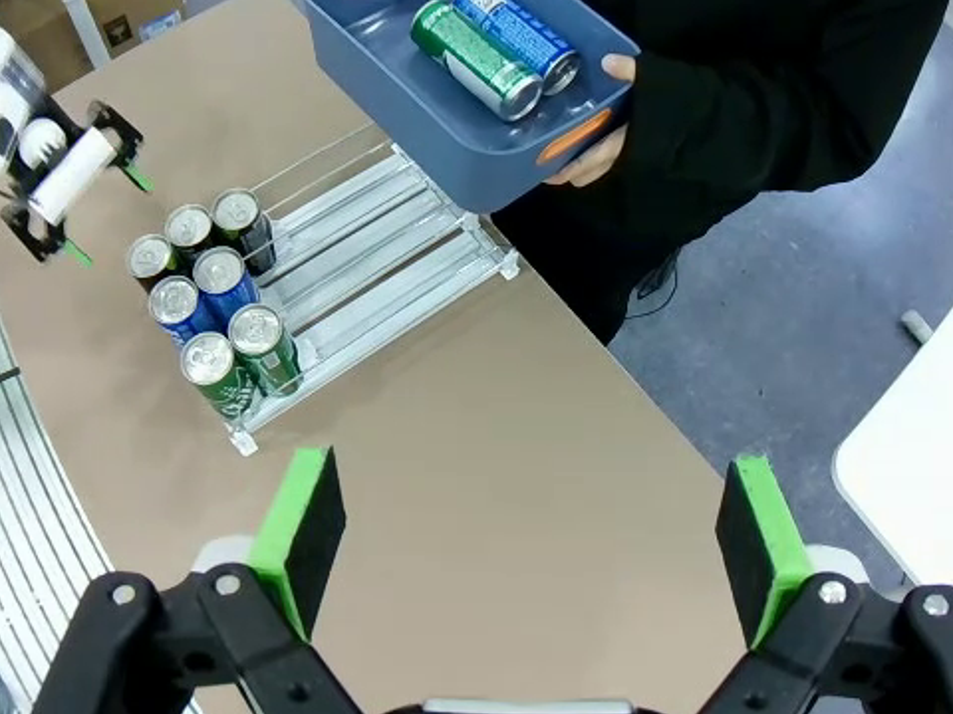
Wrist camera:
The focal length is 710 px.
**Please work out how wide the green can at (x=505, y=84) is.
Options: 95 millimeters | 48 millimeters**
48 millimeters

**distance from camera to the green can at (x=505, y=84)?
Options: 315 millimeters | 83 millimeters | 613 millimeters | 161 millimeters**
613 millimeters

